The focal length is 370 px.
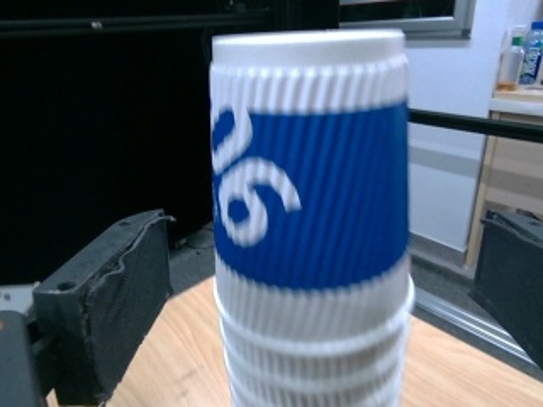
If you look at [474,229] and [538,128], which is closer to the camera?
[538,128]

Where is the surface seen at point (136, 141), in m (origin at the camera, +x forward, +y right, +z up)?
(1.327, -0.474, 0.219)

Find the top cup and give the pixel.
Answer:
(313, 221)

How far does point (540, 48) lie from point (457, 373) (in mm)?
1285

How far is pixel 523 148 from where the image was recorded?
1.26 metres

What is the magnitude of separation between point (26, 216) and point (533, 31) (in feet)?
5.74

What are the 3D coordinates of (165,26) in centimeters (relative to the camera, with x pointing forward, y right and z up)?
(125.8, -35.5, 59.8)

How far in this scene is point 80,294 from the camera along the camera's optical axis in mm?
63

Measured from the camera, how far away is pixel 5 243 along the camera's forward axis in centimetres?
115.0

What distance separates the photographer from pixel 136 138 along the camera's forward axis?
4.343ft

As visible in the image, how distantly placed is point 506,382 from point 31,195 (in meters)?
1.27

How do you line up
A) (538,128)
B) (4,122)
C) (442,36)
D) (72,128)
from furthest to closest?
(442,36) > (72,128) > (4,122) > (538,128)

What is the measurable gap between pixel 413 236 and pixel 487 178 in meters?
0.41

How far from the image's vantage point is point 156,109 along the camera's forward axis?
1351mm

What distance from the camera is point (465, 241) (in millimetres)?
1489

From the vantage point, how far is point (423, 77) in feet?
4.58

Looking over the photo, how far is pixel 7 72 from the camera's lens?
104.5 cm

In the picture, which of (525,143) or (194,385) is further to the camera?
(525,143)
